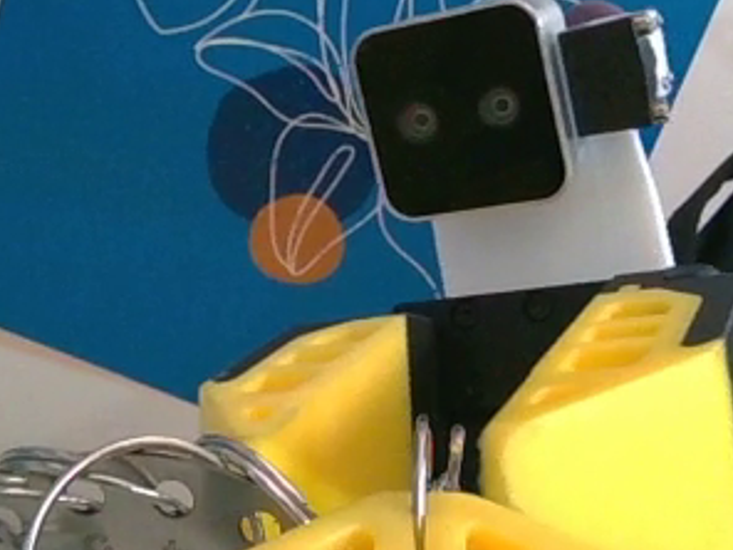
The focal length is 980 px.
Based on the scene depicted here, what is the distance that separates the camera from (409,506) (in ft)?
0.292

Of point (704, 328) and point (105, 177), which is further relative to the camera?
point (105, 177)

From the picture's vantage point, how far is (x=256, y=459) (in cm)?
12.6

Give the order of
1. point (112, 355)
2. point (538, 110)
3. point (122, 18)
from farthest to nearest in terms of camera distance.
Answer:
point (112, 355)
point (122, 18)
point (538, 110)

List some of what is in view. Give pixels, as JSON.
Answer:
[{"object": "keyring", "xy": [424, 457]}]

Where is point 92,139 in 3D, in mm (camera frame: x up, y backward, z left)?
(87, -629, 176)

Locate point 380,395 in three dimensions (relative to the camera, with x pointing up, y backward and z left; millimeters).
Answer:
(-20, -169, -2)

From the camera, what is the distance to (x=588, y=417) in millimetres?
116

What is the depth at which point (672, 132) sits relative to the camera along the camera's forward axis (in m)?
0.601

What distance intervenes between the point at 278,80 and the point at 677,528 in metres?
0.523

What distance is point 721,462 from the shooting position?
0.399 feet

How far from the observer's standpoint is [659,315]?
0.488 feet

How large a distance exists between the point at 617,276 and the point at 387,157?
5.4 centimetres

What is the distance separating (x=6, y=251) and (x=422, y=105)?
51.6cm

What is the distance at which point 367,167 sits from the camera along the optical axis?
0.621m

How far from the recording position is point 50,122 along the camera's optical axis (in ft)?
2.059

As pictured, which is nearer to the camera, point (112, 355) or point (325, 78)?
point (325, 78)
